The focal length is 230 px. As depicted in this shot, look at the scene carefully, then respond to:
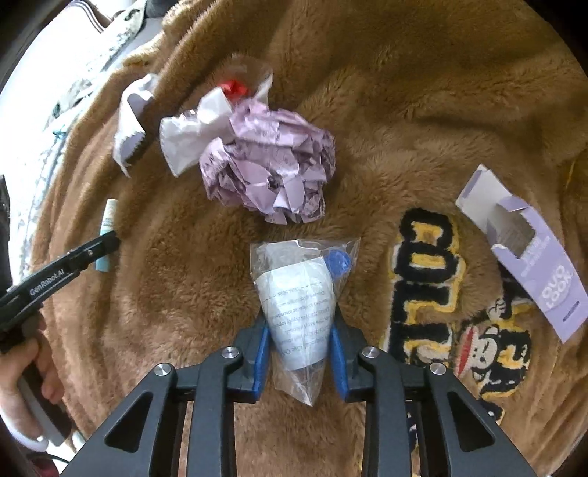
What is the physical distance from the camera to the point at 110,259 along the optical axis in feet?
0.48

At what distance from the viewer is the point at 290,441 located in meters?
0.11

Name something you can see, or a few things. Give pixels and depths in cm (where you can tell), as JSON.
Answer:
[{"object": "open lilac carton", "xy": [529, 241]}, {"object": "crumpled white-and-red wrapper", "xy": [194, 128], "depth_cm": 9.8}, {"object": "crumpled lilac paper ball", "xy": [268, 165], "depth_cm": 8.8}, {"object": "clear plastic bag", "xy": [300, 293]}, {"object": "white zigzag-edged wrapper", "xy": [131, 121]}]

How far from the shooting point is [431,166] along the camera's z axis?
112 mm

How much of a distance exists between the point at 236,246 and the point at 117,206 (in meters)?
0.13

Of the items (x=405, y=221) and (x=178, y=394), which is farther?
(x=405, y=221)

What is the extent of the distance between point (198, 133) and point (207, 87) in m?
0.07

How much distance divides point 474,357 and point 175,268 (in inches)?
8.00

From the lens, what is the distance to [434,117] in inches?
4.41

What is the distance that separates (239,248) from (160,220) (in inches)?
2.59

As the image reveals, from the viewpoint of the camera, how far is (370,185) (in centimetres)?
11.8

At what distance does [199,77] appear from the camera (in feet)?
0.41

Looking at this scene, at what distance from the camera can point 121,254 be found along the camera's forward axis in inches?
5.88

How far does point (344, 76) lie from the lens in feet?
0.37

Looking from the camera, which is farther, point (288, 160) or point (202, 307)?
point (202, 307)

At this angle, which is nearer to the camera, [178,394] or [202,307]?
[178,394]

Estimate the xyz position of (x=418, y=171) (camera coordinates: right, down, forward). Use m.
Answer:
(0.071, -0.046, 0.114)

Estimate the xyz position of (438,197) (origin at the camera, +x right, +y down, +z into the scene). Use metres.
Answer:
(0.082, -0.031, 0.111)
